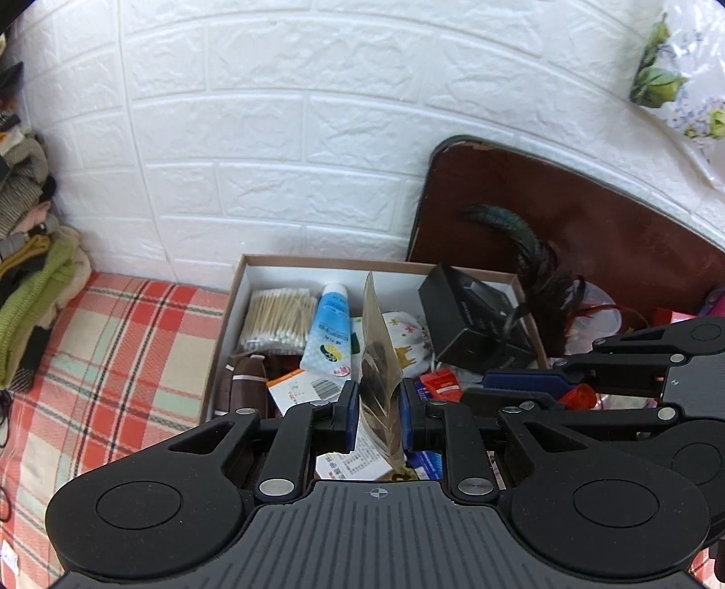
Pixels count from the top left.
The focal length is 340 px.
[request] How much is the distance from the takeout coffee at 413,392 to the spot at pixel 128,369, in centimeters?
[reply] Not in this picture
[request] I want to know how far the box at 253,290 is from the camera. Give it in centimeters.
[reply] 35.7 cm
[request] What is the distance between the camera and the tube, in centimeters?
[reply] 30.4 cm
